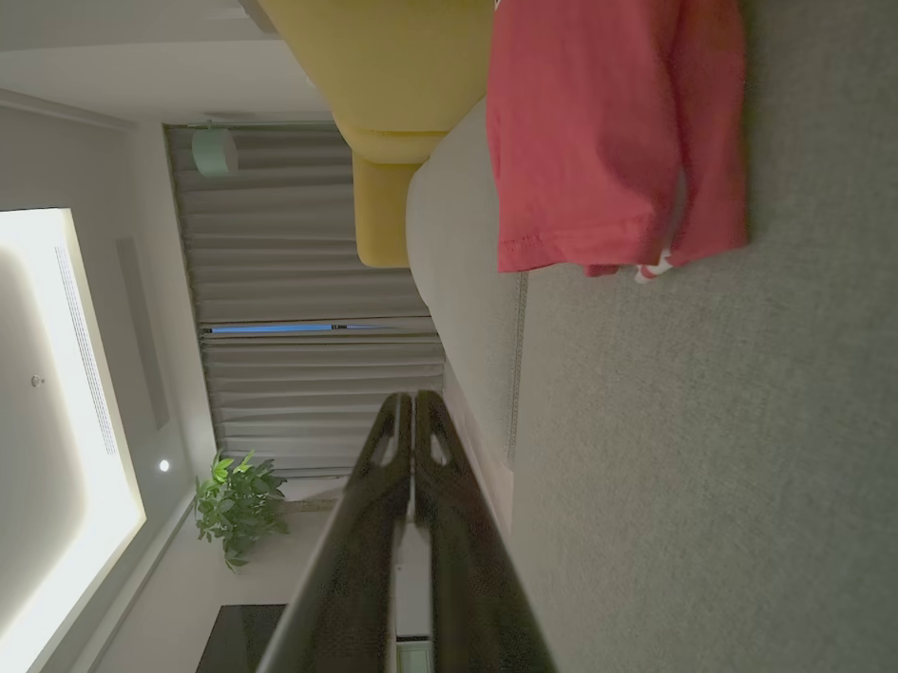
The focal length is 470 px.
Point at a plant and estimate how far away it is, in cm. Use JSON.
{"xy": [240, 495], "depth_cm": 339.3}
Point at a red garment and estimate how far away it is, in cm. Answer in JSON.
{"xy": [617, 76], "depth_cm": 15.3}
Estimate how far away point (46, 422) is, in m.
2.69
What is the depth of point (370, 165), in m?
2.58
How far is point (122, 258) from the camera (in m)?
3.22
